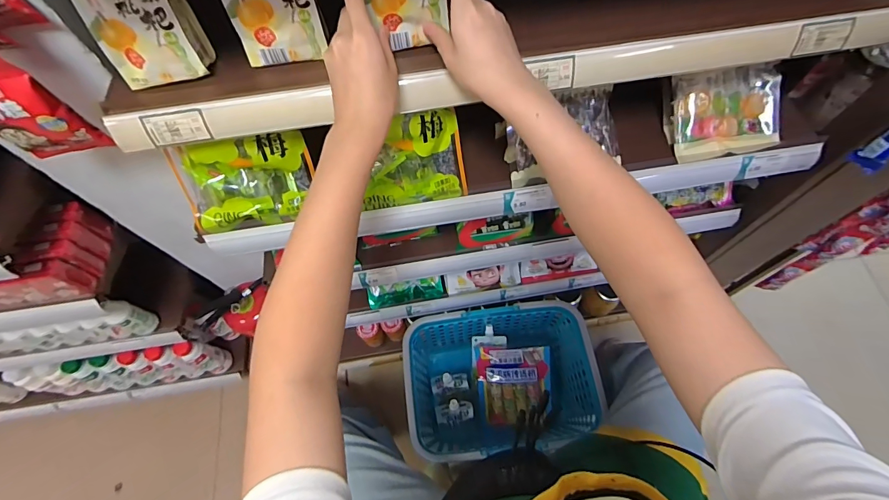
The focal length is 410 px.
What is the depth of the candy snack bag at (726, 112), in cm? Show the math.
Opposite edges: (672, 111), (780, 111)
Physical span ≈ 15.5 cm
Span in the image = 780 - 672 = 108 px
Distance from the camera = focal length · physical span / span in the image = 410 · 15.5 / 108 = 58.8 cm
